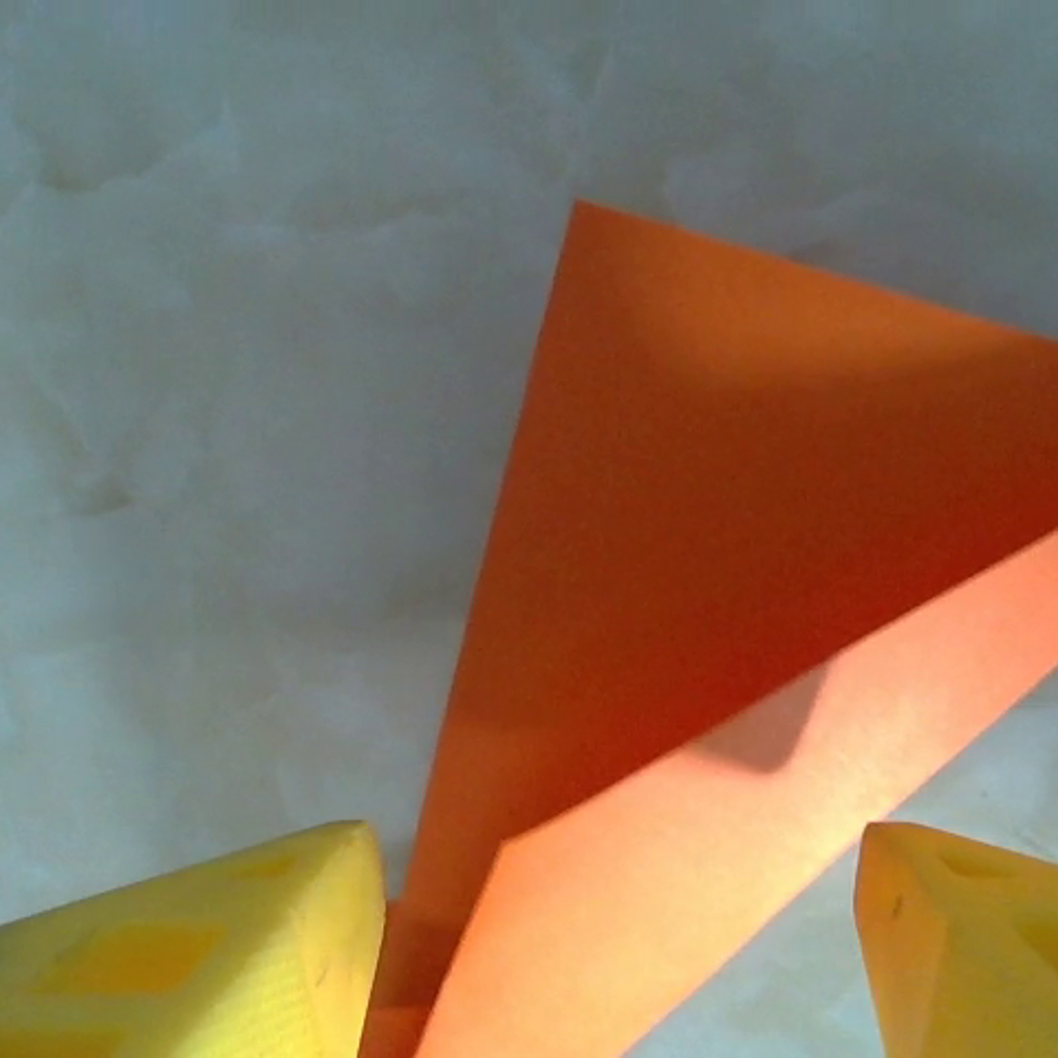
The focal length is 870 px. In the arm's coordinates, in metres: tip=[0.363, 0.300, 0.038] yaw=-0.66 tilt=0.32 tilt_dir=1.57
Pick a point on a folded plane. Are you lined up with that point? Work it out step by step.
Folded plane: at (792, 549)
Where the gripper would land: (637, 817)
Gap right in the picture ~ 0.017 m
Gap up in the picture ~ 0.031 m
Picture right, in the arm's axes = (cos(yaw), sin(yaw)) = (cos(-0.66), sin(-0.66)) = (0.790, -0.613)
Picture up, in the arm's axes = (-sin(yaw), cos(yaw)) = (0.613, 0.790)
Move = gap right * picture right + gap up * picture up = 0.017 * (0.790, -0.613) + 0.031 * (0.613, 0.790) = (0.032, 0.014) m
Target = tip + move = (0.363, 0.300) + (0.032, 0.014) = (0.395, 0.314) m
Distance to move = sqrt(0.032**2 + 0.014**2) = 0.035 m
Lined up (within 0.02 m)? 0.035 >= 0.02, so no
